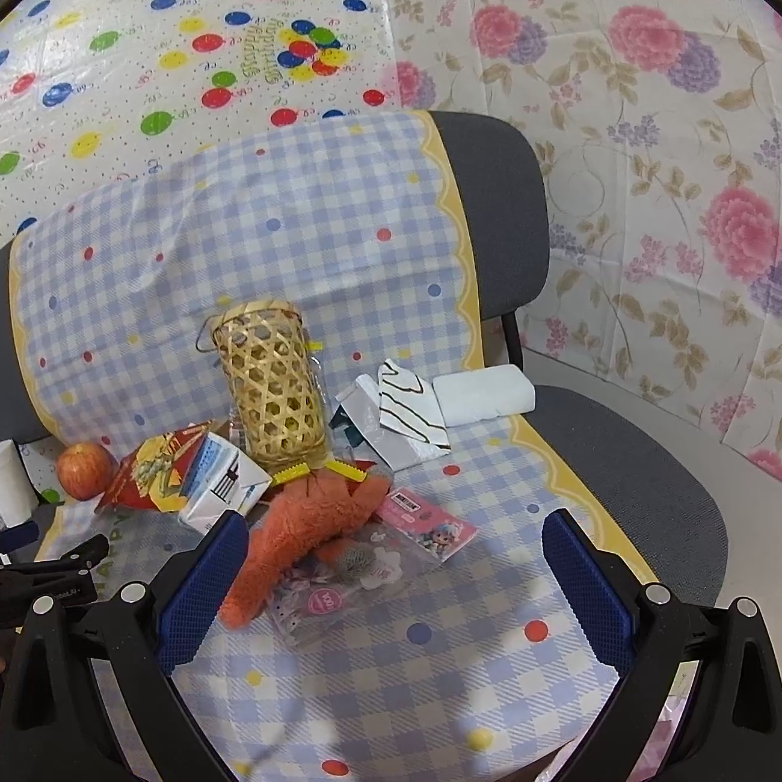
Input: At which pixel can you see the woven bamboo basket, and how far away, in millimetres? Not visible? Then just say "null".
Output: (272, 384), 296 mm
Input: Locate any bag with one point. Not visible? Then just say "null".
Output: (149, 474)
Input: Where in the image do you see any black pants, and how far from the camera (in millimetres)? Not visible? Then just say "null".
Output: null
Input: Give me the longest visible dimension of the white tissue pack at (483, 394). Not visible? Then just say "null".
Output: Roughly 103 mm.
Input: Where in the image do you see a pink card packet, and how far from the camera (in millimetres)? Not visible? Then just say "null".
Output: (425, 521), 258 mm
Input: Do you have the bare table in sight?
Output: No.
